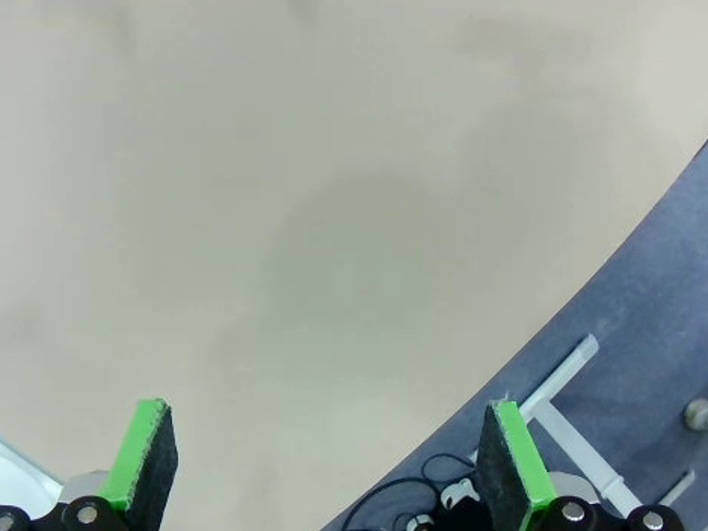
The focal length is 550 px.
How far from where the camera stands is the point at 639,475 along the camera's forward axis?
5.697 ft

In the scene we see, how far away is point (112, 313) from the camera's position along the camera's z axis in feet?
0.97

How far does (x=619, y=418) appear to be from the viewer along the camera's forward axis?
1.60 m

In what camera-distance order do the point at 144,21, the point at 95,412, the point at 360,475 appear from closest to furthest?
the point at 144,21 → the point at 95,412 → the point at 360,475

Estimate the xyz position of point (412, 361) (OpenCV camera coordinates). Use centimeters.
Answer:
(3.8, 6.2, 34.9)

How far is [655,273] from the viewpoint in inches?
57.33

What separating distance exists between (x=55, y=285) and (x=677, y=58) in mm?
436

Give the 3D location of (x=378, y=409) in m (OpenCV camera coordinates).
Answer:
(0.016, 0.095, 0.355)

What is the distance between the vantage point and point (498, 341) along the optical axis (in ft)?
1.18

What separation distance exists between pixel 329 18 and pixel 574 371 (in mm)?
1401

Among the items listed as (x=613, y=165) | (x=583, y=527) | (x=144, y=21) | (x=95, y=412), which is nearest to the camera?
(x=583, y=527)

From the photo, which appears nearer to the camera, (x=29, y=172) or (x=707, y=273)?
(x=29, y=172)

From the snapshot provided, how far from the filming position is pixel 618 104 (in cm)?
32.8

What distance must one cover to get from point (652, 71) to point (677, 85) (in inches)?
1.05

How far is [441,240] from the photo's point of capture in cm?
32.8

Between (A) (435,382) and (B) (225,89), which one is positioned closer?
(B) (225,89)

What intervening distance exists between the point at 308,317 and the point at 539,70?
206 millimetres

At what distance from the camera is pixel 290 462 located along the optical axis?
0.35 m

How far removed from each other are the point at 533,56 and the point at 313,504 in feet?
1.10

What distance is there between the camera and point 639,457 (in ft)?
5.58

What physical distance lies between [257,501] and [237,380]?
0.10 meters

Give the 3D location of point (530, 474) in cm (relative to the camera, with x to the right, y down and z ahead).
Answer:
(3.6, 4.2, 10.2)

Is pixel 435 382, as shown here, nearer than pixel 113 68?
No
